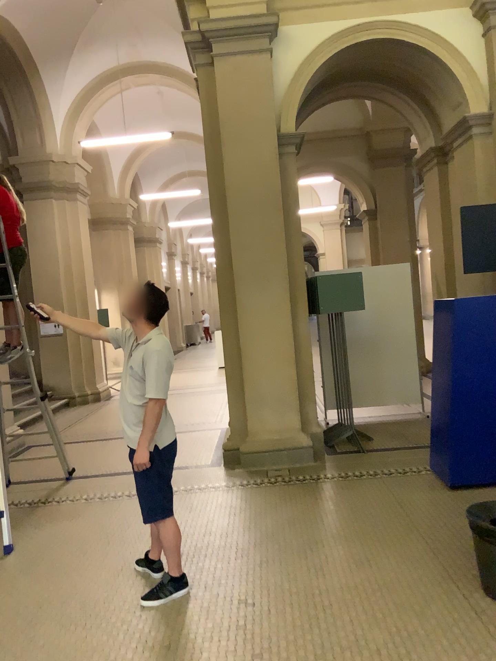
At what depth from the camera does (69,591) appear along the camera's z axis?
124 inches

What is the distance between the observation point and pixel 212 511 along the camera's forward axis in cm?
417

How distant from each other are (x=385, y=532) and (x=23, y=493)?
3.05m

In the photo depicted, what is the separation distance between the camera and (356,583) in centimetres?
294

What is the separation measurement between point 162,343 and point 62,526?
2.10 m

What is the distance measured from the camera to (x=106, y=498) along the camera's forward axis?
4660 mm

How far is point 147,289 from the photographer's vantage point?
2.97m

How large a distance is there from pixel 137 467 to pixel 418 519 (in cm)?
202

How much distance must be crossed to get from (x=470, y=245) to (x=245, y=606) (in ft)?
10.2

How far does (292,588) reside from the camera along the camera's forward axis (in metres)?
2.94

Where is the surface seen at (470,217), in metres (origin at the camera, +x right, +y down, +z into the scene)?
(1.74, -0.88, 4.33)

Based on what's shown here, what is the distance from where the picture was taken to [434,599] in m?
2.73

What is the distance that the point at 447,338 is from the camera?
4.27 m

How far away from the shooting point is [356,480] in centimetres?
458

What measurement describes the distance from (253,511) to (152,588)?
128cm

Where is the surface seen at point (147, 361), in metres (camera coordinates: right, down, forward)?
(-0.52, 0.17, 2.82)

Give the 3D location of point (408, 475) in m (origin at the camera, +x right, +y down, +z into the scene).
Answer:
(1.33, 1.22, 4.59)
